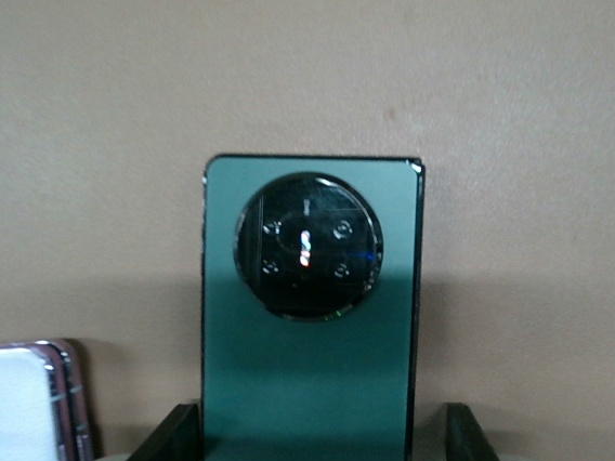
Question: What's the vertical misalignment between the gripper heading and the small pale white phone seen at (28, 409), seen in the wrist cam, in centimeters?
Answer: 1.4cm up

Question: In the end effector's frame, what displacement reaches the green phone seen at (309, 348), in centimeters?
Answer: 0.3cm left, 3.5cm up and 2.7cm back

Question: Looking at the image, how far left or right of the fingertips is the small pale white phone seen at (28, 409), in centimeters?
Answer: 9.6cm left

